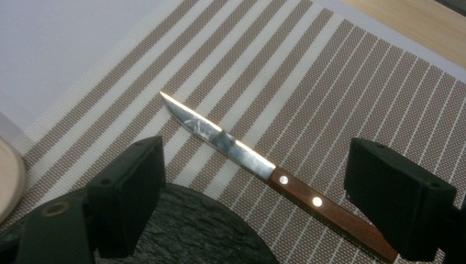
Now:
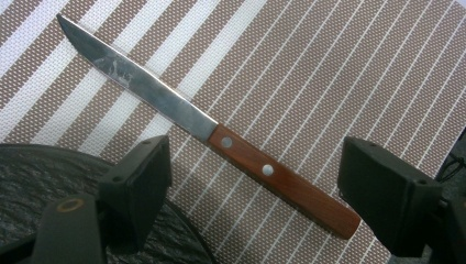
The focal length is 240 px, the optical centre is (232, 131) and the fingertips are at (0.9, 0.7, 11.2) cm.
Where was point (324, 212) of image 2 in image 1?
[368, 238]
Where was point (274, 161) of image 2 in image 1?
[321, 194]
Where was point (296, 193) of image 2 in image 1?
[341, 220]
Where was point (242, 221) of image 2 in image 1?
[298, 247]
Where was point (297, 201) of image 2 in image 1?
[343, 228]
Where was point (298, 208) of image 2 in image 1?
[344, 236]
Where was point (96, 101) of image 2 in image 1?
[183, 150]
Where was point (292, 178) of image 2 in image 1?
[337, 209]
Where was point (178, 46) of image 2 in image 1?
[240, 112]
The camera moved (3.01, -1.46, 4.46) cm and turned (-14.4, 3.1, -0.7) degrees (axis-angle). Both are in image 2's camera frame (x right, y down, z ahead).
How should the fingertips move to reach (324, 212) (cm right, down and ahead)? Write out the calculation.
Match in image 1: (368, 238)
Lens distortion: small
Corrected for the turn = (368, 238) rotated by (14.4, -3.1, 0.7) degrees = (341, 171)
Disparity in y = 171 − 212 = -41 px
Pixels from centre = 171 − 131 = 40 px
Depth = (focal length × move down − pixels from centre × move ahead) / disparity = (240 × (-1.46) − 40 × 4.46) / (-41) = (-350.4 − 178.4) / (-41) = -528.8 / (-41) = 12.9 cm
Right of the camera = (x − centre x) × depth / focal length = (324 − 232) × 12.9 / 240 = 4.9 cm
Down from the camera = (y − centre y) × depth / focal length = (212 − 131) × 12.9 / 240 = 4.4 cm
Offset = (right, down, depth) − fingertips = (4.9, 4.4, 12.9) − (0.9, 0.7, 11.2) = (4.0, 3.7, 1.7) cm
Between the fingers? no
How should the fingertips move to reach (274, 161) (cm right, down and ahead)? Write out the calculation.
Match in image 1: (321, 194)
Lens distortion: small
Corrected for the turn = (321, 194) rotated by (14.4, -3.1, 0.7) degrees = (303, 133)
Disparity in x = 303 − 274 = 29 px
Pixels from centre = 303 − 232 = 71 px
Depth = (focal length × move right − pixels from centre × move ahead) / disparity = (240 × 3.01 − 71 × 4.46) / 29 = (722.4 − 316.66) / 29 = 405.74 / 29 = 14.0 cm
Right of the camera = (x − centre x) × depth / focal length = (274 − 232) × 14.0 / 240 = 2.5 cm
Down from the camera = (y − centre y) × depth / focal length = (161 − 131) × 14.0 / 240 = 1.8 cm
Offset = (right, down, depth) − fingertips = (2.5, 1.8, 14.0) − (0.9, 0.7, 11.2) = (1.6, 1.1, 2.8) cm
Between the fingers? no
